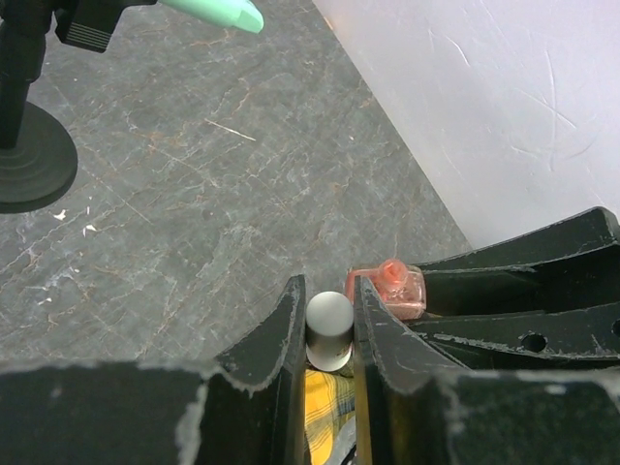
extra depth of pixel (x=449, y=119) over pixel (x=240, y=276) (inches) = 12.2
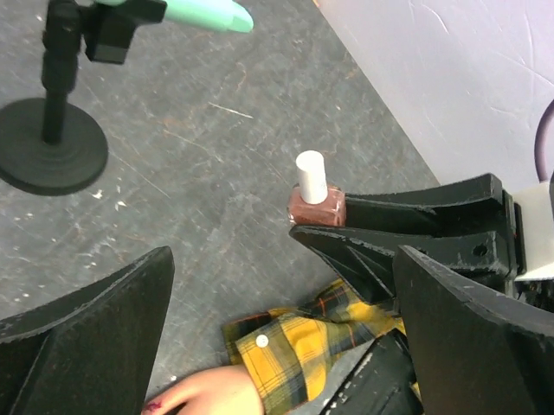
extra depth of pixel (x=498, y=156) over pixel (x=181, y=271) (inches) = 11.8
